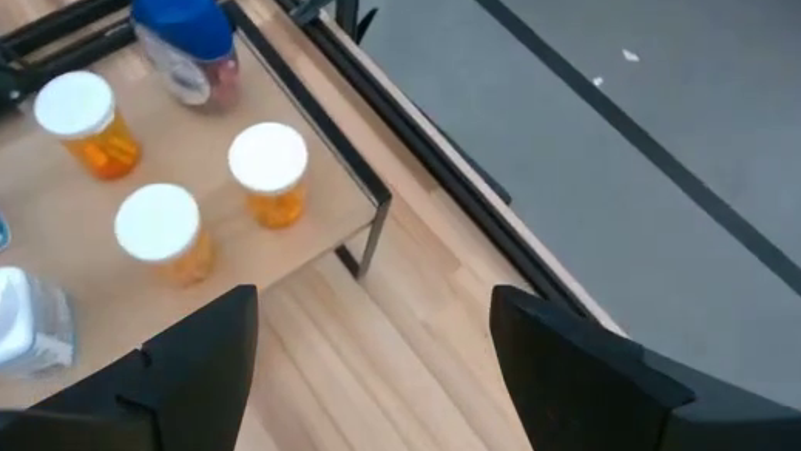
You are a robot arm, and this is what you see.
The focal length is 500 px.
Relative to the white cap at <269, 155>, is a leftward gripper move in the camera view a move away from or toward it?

toward

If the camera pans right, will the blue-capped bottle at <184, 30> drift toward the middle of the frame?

no

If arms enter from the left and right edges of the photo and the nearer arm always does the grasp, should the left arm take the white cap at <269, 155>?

yes

